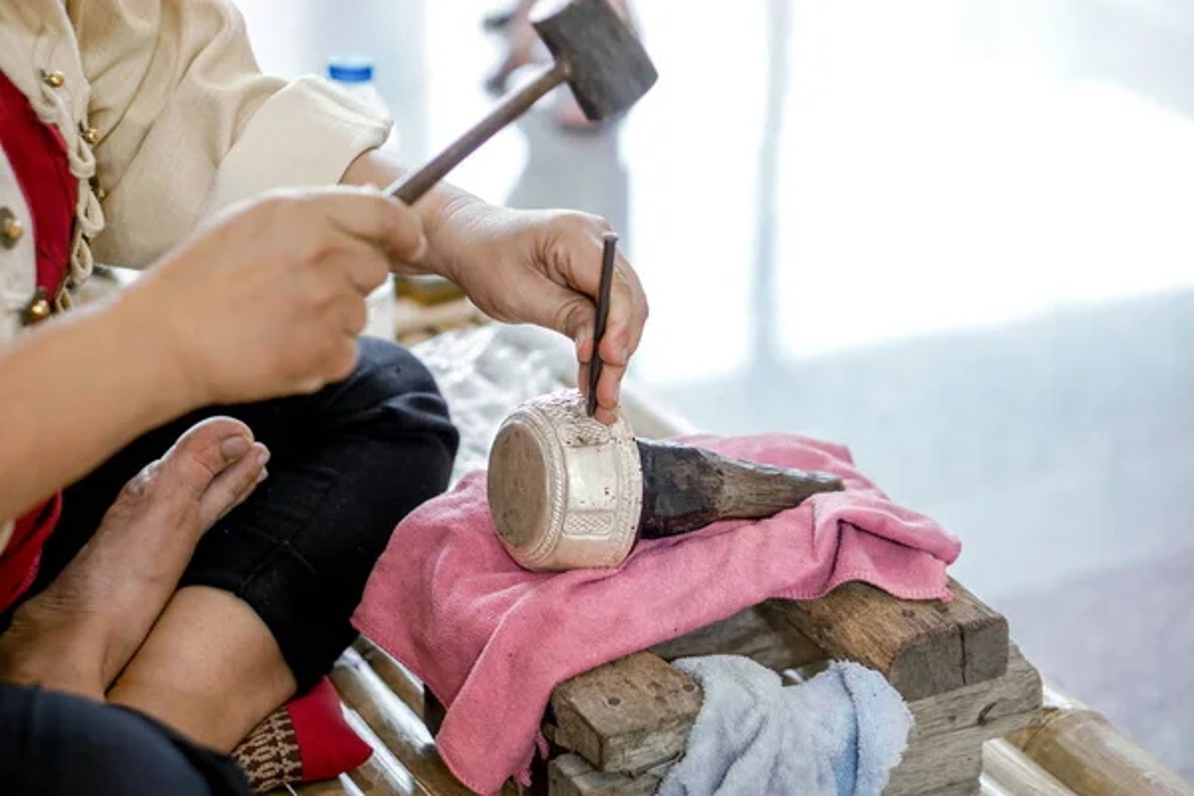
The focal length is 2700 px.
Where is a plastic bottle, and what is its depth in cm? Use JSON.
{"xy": [369, 92], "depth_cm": 178.4}
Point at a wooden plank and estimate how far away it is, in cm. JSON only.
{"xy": [906, 635], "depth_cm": 126.3}
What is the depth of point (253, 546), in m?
1.362
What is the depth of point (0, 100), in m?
1.244
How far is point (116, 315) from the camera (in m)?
1.057
